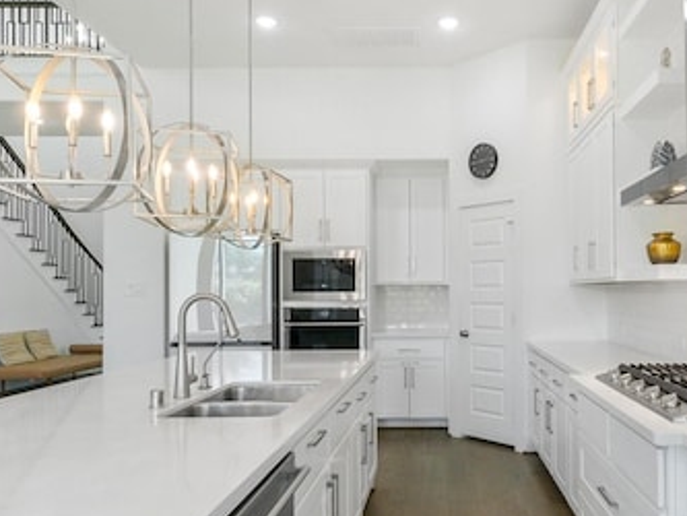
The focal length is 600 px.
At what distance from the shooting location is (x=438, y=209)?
20.0 feet

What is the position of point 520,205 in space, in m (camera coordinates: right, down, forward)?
(1.50, -0.44, 4.90)

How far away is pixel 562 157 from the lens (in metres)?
4.77

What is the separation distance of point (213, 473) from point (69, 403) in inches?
44.3

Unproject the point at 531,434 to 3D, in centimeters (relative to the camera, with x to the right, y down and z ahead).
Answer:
(152, 143, 461)

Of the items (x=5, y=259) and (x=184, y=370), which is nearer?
(x=184, y=370)

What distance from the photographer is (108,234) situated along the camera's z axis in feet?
19.8

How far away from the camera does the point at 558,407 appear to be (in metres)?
3.45

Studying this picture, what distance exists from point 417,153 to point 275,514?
4531 millimetres

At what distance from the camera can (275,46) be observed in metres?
5.43

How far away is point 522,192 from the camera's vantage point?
4905mm

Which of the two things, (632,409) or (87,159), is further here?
(87,159)

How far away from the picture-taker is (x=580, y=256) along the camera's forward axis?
403 cm

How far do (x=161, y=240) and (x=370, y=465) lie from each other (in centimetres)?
327

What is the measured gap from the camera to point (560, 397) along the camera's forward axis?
3374 mm

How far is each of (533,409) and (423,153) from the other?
8.26 feet

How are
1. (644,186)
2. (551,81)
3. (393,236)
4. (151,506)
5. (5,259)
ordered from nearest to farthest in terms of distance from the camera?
(151,506)
(644,186)
(551,81)
(393,236)
(5,259)

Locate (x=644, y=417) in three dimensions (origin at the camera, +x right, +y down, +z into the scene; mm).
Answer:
(931, 495, 1708)

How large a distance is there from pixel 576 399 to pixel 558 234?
7.40 feet

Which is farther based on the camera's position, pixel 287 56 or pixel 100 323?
pixel 100 323

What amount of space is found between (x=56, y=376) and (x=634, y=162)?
25.1 feet

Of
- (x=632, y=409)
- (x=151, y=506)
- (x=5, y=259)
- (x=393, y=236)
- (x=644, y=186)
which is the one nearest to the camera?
(x=151, y=506)

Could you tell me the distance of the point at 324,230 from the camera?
5.72 m
